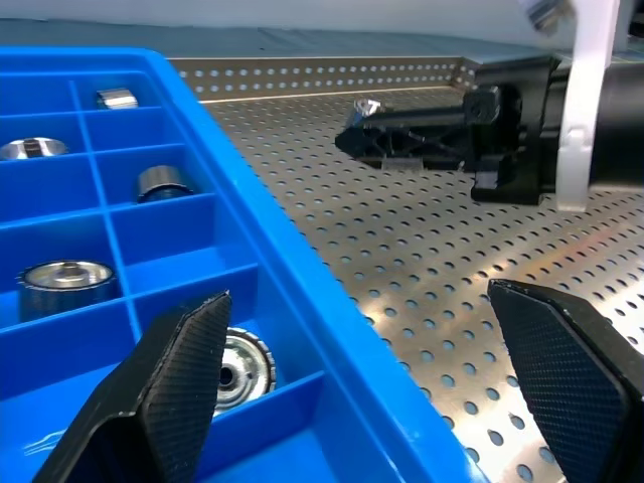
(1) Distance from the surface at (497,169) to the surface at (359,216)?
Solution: My estimate is 13.3cm.
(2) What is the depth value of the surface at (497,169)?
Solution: That's 16.7cm.
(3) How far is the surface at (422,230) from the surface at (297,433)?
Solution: Approximately 18.1cm.
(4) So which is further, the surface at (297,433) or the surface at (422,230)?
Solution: The surface at (422,230), by depth.
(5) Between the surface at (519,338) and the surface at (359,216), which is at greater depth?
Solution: My answer is the surface at (359,216).
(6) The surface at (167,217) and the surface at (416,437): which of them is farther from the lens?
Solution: The surface at (167,217) is more distant.
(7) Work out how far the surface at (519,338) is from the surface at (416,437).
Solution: Straight line: 3.9cm.
